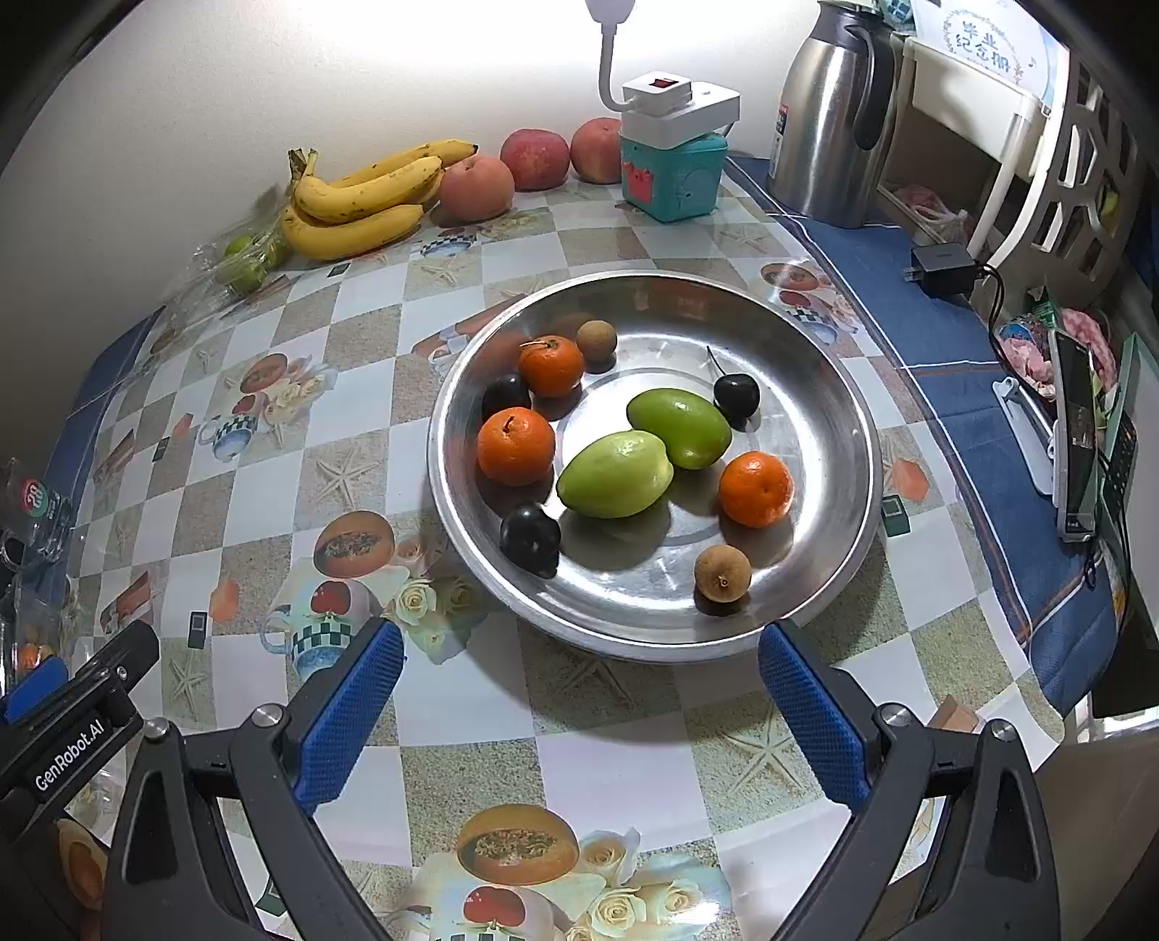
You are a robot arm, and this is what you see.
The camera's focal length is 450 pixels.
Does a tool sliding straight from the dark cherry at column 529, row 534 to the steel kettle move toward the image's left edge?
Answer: no
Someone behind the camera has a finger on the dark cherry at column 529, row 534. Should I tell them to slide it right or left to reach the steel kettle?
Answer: right
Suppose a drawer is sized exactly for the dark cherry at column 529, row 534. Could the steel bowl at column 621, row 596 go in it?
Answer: no
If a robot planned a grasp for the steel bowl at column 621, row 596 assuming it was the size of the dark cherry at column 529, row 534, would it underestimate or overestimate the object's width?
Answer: underestimate
